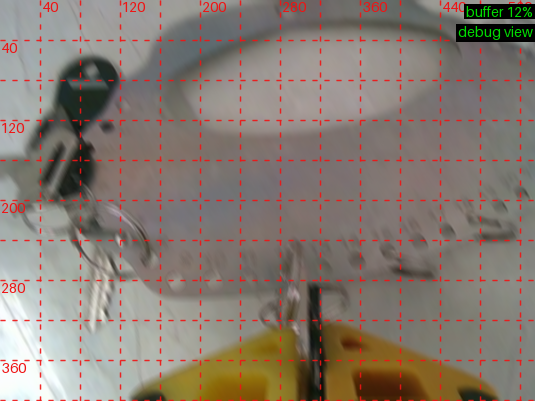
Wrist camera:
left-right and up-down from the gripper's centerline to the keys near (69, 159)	Left: 6.9 centimeters / up: 2.7 centimeters.
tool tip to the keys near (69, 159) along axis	4.3 centimeters.
